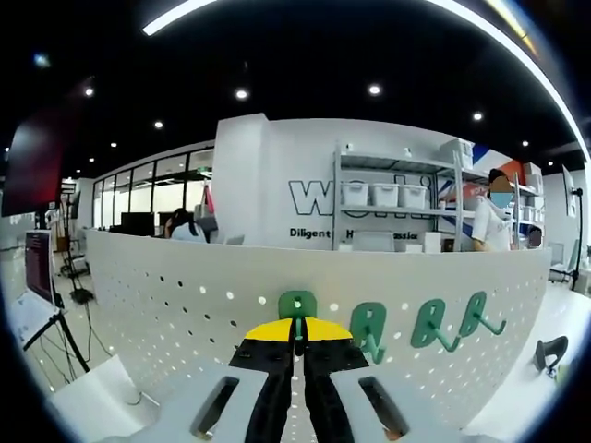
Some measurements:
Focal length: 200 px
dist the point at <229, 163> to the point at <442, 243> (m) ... 3.20
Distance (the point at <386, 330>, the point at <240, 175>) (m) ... 2.52
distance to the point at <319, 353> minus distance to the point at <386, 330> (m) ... -0.05
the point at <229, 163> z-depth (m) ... 2.39
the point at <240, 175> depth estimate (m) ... 2.38
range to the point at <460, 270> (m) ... 0.11
